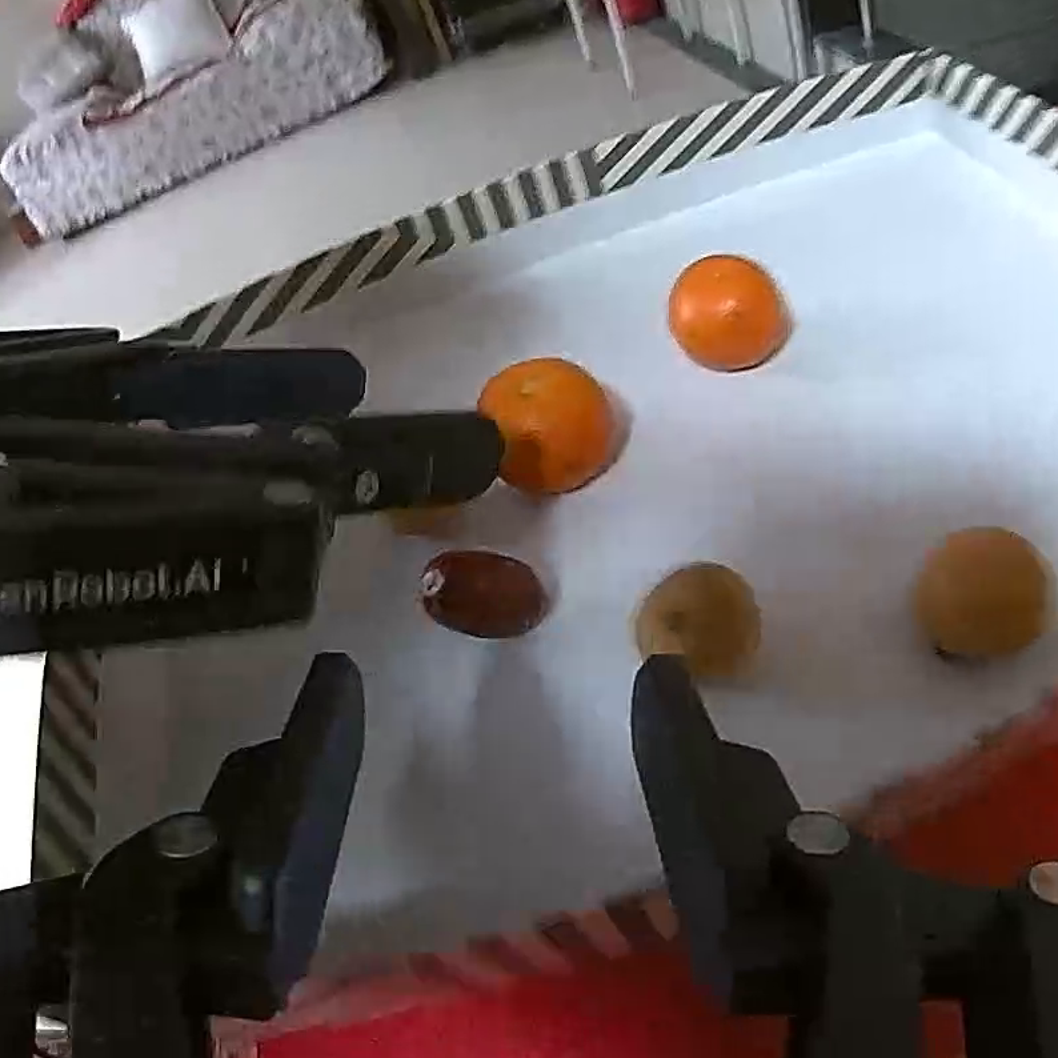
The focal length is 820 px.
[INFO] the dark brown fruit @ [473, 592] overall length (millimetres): 28
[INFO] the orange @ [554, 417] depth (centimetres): 19
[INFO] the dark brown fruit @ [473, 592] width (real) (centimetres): 2
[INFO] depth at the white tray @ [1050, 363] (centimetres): 18
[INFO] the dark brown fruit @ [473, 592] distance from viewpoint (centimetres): 17
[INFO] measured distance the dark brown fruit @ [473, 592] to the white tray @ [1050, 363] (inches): 6
